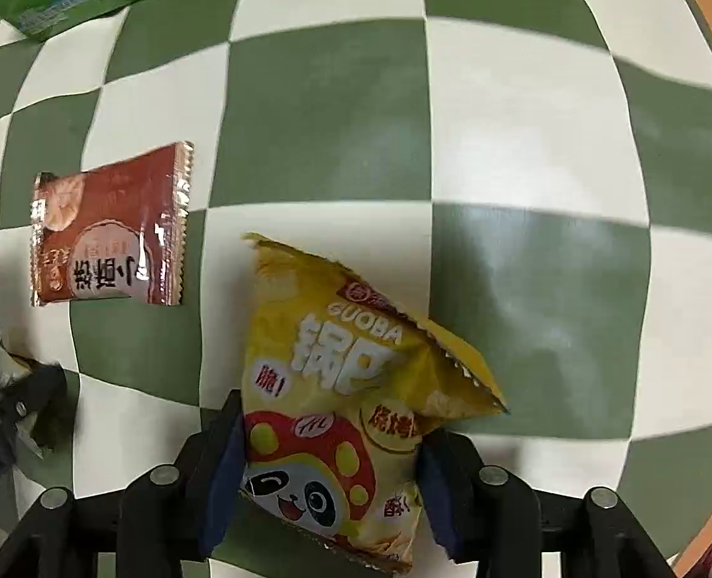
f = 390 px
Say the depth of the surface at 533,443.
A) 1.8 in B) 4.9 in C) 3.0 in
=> B) 4.9 in
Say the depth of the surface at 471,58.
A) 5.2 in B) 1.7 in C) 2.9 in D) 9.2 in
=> A) 5.2 in
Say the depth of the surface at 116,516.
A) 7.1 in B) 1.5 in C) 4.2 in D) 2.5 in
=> D) 2.5 in
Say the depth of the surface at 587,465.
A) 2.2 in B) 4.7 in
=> B) 4.7 in
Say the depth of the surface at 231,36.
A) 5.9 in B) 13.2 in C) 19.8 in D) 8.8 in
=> A) 5.9 in
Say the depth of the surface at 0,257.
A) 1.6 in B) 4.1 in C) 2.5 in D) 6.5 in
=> D) 6.5 in
